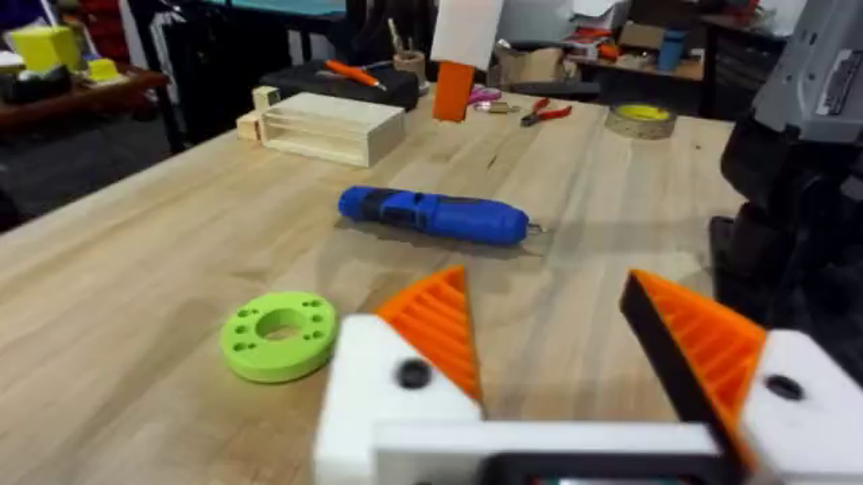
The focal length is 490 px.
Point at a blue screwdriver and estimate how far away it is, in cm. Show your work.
Pixel: (432, 217)
Opposite edges: (338, 199), (529, 228)
Apparent span = sqrt((529 - 338)^2 + (228 - 199)^2) = 193 px
Real span ≈ 20.8 cm
Depth = focal length * real span / apparent span = 490 * 20.8 / 193 = 52.8 cm
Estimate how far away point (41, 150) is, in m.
2.968
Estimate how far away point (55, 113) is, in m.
1.240
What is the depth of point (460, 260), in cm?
49.5
